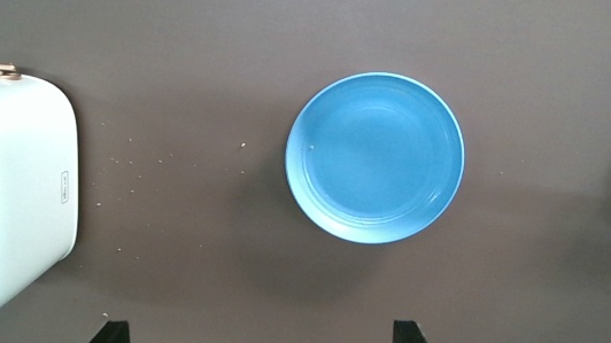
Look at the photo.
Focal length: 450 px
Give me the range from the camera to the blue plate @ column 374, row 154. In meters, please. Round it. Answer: 0.52 m
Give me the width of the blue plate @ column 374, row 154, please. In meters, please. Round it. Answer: 0.20 m
